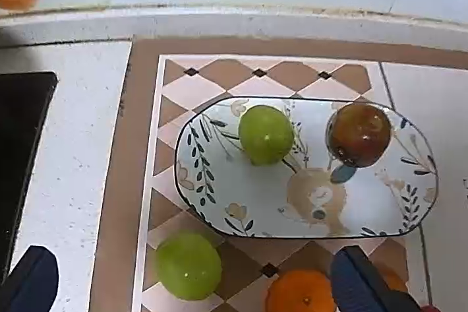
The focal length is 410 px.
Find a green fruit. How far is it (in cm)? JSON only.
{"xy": [187, 260], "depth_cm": 32.1}
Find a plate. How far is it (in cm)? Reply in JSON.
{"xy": [308, 195], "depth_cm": 39.1}
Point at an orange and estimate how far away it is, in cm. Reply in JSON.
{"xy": [300, 308], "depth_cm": 29.6}
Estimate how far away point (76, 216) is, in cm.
39.8
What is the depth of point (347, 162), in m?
0.39
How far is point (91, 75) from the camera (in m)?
0.50
